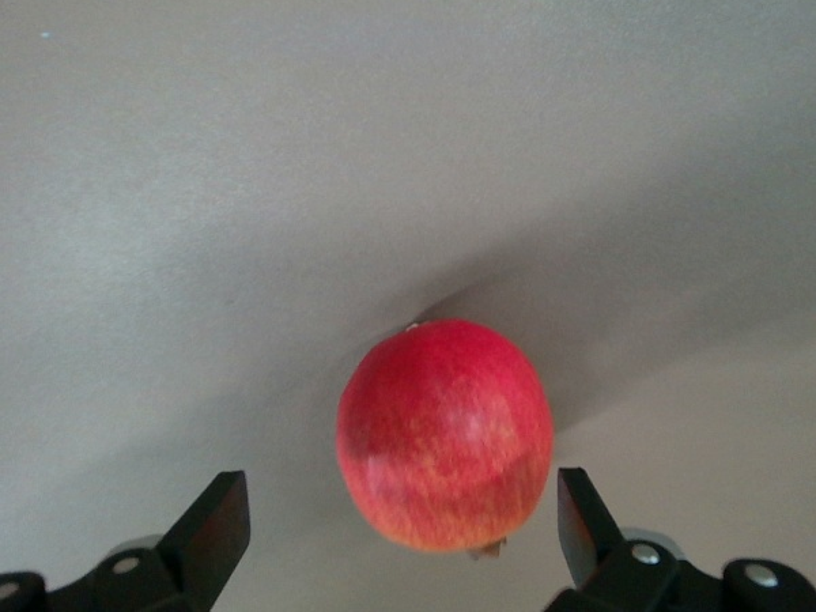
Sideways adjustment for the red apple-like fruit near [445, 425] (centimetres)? right 1.3 centimetres
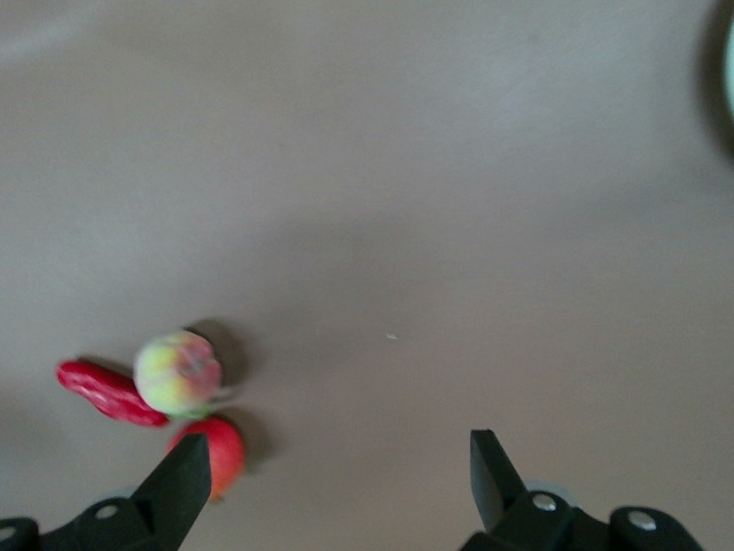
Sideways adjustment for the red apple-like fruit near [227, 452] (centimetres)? left 13.2 centimetres
